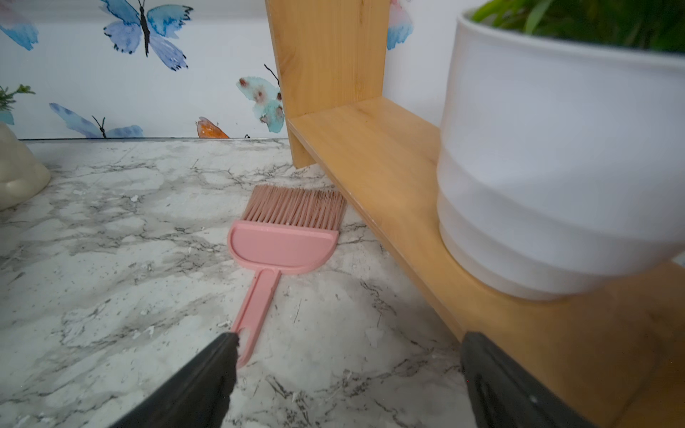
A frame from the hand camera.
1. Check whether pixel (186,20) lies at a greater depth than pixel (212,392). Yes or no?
Yes
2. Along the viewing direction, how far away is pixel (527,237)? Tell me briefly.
Pixel (527,237) is at a depth of 100mm.
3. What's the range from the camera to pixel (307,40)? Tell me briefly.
Pixel (307,40) is at a depth of 271mm.
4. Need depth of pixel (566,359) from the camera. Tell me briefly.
The depth of pixel (566,359) is 117mm.
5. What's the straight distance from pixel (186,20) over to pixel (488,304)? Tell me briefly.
The distance of pixel (186,20) from pixel (488,304) is about 480mm.
